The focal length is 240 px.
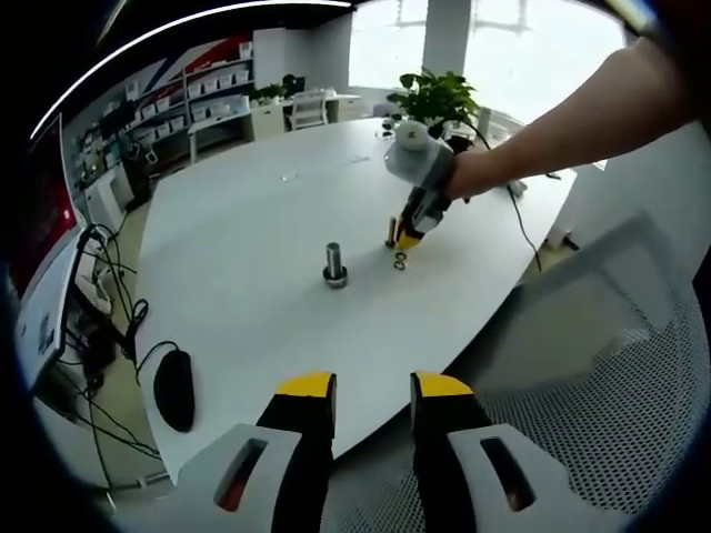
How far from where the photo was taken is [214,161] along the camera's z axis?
76.5 cm

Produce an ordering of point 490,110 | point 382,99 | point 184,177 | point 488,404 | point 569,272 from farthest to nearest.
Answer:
point 382,99
point 490,110
point 184,177
point 569,272
point 488,404

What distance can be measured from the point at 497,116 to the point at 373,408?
2.77 meters

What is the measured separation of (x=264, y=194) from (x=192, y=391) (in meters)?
0.48

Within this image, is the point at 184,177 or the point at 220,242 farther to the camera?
the point at 184,177

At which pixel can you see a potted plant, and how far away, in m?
[436, 94], 0.798 m

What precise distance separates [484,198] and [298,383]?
0.66 m

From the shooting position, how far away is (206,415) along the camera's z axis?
0.19 meters

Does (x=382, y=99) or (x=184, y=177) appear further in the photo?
(x=382, y=99)

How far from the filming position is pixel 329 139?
2.913 ft

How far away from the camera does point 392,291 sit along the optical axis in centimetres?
34.4

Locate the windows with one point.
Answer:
[489,44]

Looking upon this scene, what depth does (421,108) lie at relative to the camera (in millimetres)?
838

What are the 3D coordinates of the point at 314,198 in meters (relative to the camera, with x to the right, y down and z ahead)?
(-0.126, -0.166, 0.522)

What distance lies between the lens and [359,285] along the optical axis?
0.35 metres

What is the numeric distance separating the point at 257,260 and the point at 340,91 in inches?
198.68

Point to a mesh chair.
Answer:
(622, 366)

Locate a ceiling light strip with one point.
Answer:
(196, 14)

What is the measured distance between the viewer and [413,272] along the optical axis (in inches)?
14.66

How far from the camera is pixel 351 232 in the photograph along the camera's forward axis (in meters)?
0.43

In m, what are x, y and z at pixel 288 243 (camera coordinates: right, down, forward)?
(-0.147, -0.046, 0.408)

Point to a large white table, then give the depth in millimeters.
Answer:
(256,222), 453 millimeters

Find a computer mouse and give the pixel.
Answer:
(173, 391)
